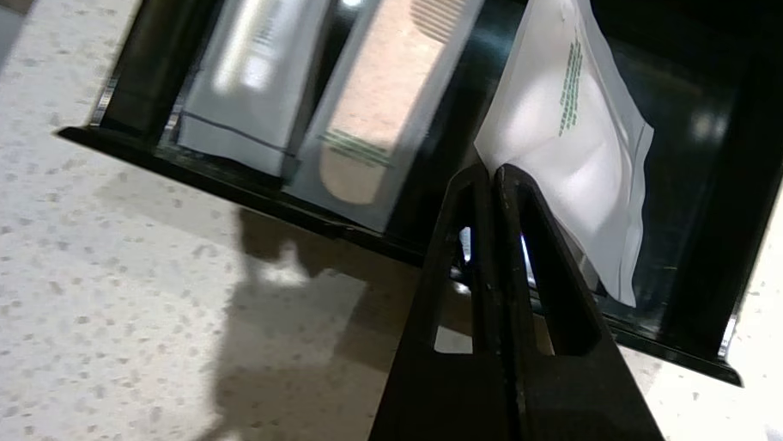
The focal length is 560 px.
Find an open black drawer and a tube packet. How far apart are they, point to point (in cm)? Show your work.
Open black drawer: at (761, 176), depth ≈ 17.7 cm
Tube packet: at (254, 39), depth ≈ 19.3 cm
Gap across the image ≈ 17.4 cm
Depth gap = 19.3 − 17.7 = 1.6 cm
Straight-line distance = √(gap across the image² + depth gap²) = √(17.4² + 1.6²) = 17.5 cm
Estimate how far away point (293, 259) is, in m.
0.208
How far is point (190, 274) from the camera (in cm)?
20.5
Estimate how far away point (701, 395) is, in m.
0.210
